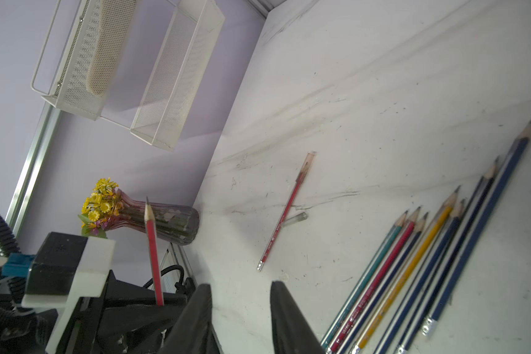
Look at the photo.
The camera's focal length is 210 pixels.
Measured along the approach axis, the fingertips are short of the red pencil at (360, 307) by 7 centimetres.
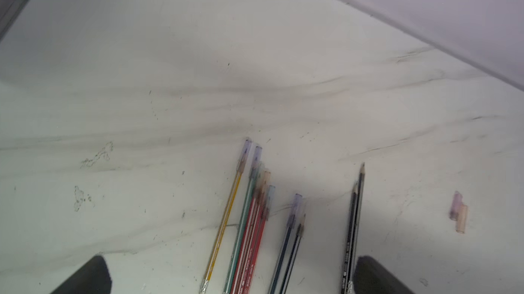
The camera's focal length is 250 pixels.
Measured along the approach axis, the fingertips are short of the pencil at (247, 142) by 27 centimetres.
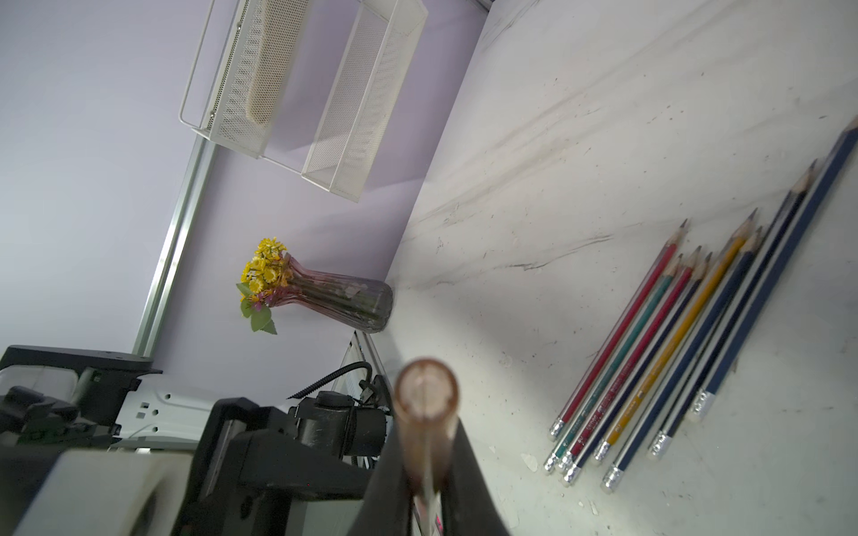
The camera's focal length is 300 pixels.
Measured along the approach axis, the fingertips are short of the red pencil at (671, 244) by 14 centimetres.
